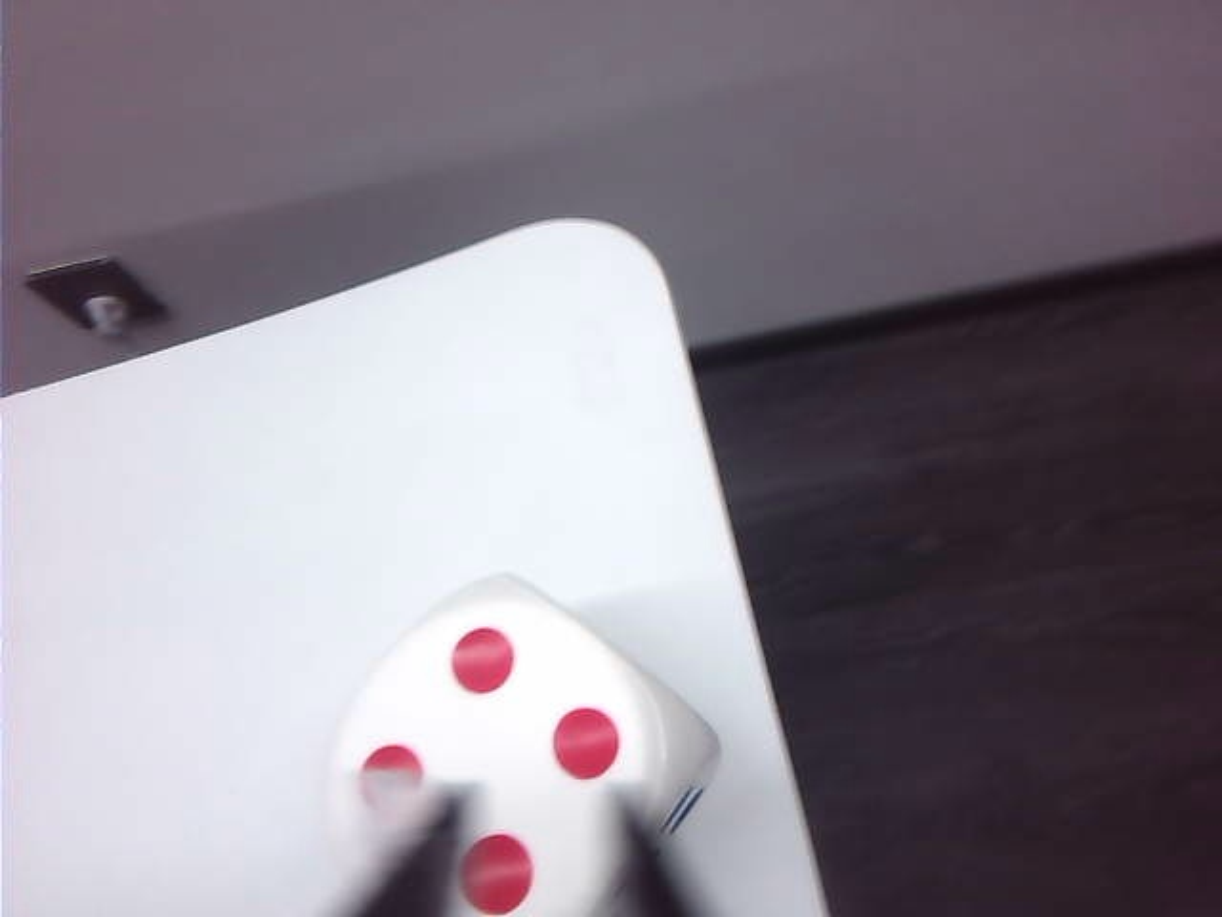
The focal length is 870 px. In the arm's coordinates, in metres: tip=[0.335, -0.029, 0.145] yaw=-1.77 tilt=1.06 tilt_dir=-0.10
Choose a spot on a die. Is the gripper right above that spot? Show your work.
Die: pixel (503, 705)
Spot straight below the gripper: (705, 884)
Gap right in the picture ≈ -0.042 m
Gap up in the picture ≈ 0.035 m
Picture right, in the arm's axes = (cos(yaw), sin(yaw)) = (cos(-1.77), sin(-1.77)) = (-0.198, -0.980)
Picture up, in the arm's axes = (-sin(yaw), cos(yaw)) = (0.980, -0.198)
Move = gap right · picture right + gap up · picture up = -0.042 · (-0.198, -0.980) + 0.035 · (0.980, -0.198) = (0.043, 0.034) m
Goal = tip + move = (0.335, -0.029) + (0.043, 0.034) = (0.378, 0.005) m
Length of the move = √(0.043² + 0.034²) = 0.055 m
Lined up (within 0.02 m)? 0.055 ≥ 0.02, so no
